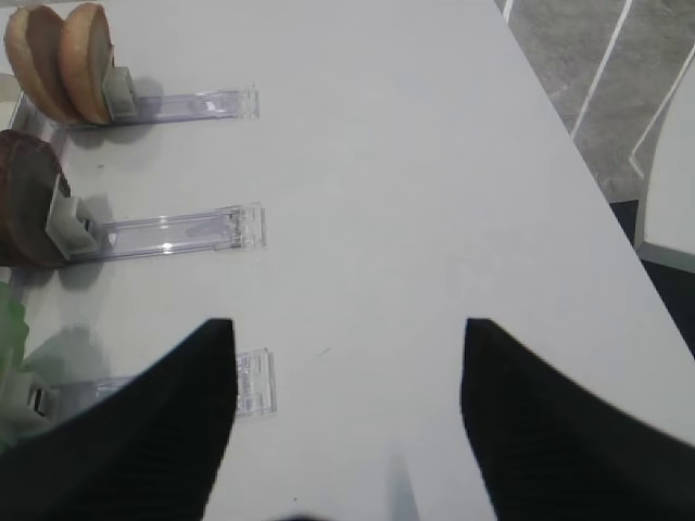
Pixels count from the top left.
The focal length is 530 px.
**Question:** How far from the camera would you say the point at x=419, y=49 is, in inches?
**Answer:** It's about 20.5 inches away.

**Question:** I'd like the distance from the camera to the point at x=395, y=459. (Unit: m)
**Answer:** Its depth is about 0.286 metres.

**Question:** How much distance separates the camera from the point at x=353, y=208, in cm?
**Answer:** Maybe 39.3 centimetres.

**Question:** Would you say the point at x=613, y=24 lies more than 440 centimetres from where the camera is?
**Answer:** no

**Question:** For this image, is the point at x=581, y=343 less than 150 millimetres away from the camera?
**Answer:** no

